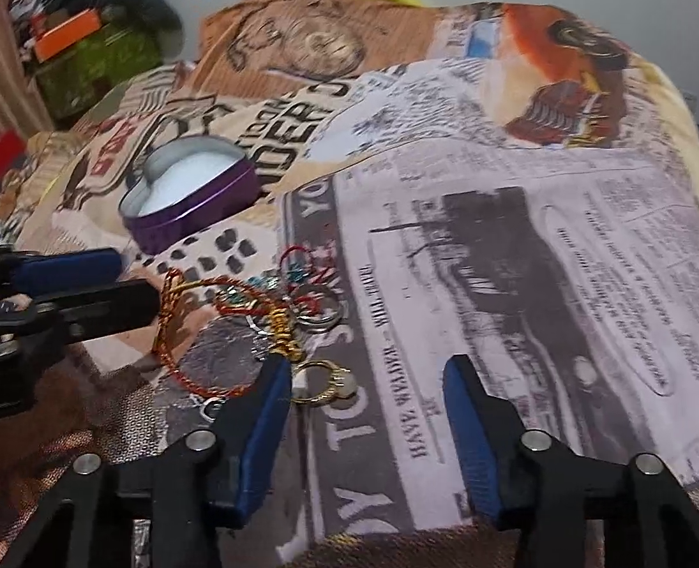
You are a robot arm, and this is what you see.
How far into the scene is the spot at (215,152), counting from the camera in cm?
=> 27.6 cm
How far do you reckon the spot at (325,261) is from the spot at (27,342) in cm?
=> 13.5 cm
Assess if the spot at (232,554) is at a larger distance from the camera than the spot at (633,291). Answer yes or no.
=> No
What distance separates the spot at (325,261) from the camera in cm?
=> 18.9 cm
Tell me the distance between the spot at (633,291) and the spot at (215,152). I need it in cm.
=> 29.5 cm
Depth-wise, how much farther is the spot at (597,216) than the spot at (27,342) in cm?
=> 12.9 cm
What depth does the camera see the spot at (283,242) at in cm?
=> 19.3 cm
